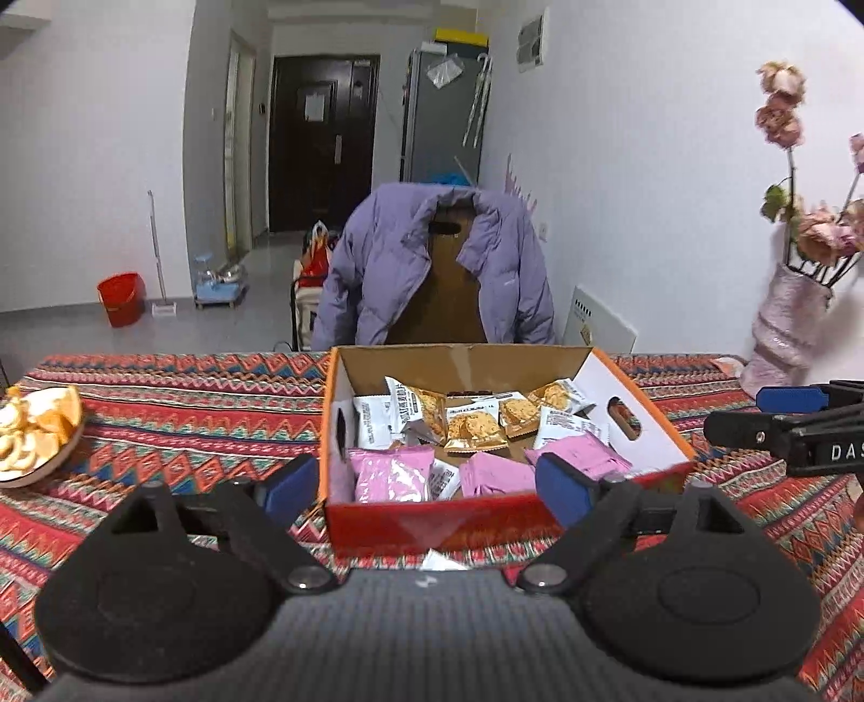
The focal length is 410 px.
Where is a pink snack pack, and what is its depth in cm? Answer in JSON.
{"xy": [397, 473], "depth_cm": 32.0}
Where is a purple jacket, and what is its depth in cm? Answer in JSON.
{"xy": [379, 264], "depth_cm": 109.6}
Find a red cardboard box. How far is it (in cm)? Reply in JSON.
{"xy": [460, 522], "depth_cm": 27.4}
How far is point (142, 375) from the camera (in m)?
0.453
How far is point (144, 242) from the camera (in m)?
2.085
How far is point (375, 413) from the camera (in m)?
0.423
